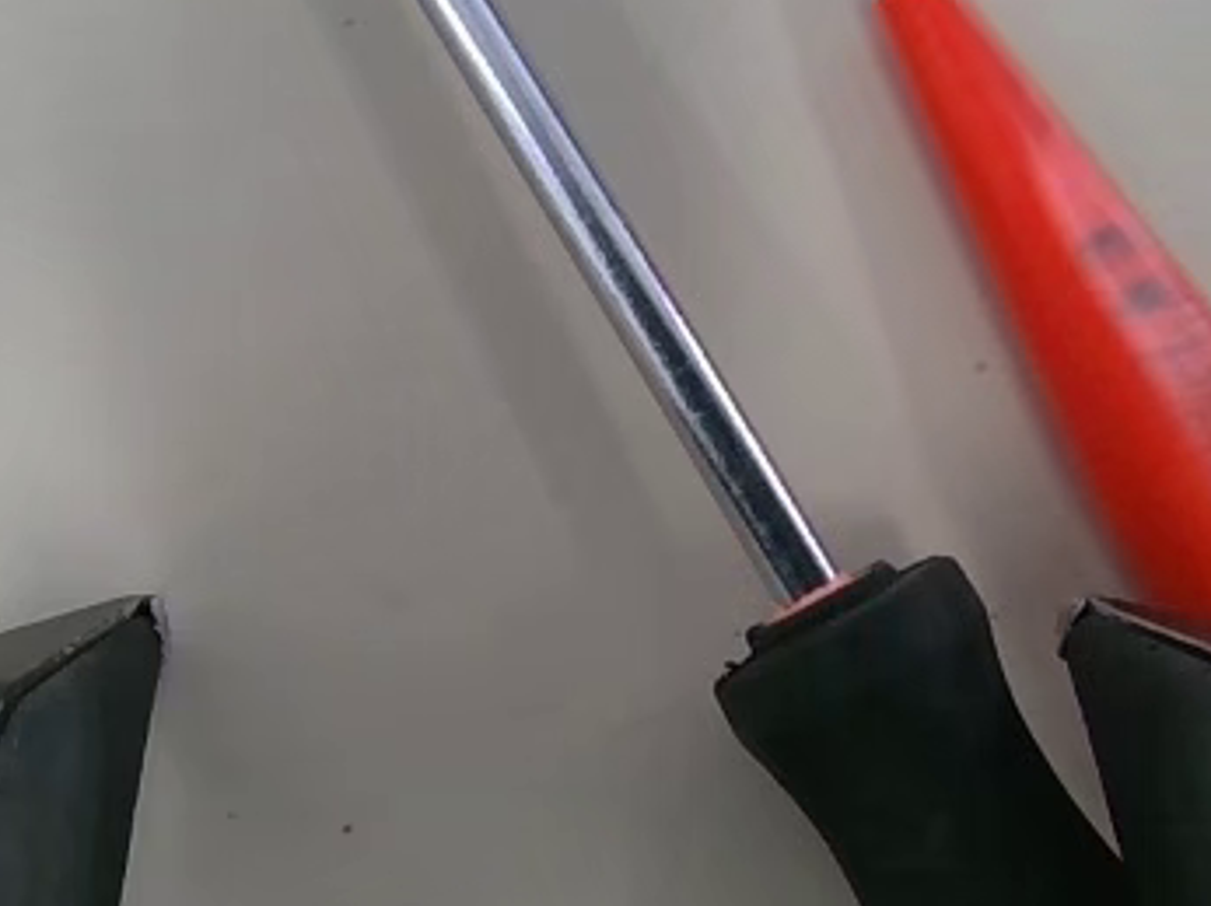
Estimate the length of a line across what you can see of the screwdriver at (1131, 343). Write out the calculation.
True span: about 1.4 cm
Edges: (1044, 400), (1203, 297)
Span in pixels = sqrt((1203 - 1044)^2 + (400 - 297)^2) = 189 px
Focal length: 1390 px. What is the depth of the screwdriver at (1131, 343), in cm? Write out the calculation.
Depth = focal length * true span / span in pixels = 1390 * 1.4 / 189 = 10.3 cm
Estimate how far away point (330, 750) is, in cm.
10.6
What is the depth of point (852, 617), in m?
0.091
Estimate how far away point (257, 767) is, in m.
0.105
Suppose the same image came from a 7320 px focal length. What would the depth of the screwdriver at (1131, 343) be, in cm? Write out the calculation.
Depth = focal length * true span / span in pixels = 7320 * 1.4 / 189 = 54.2 cm
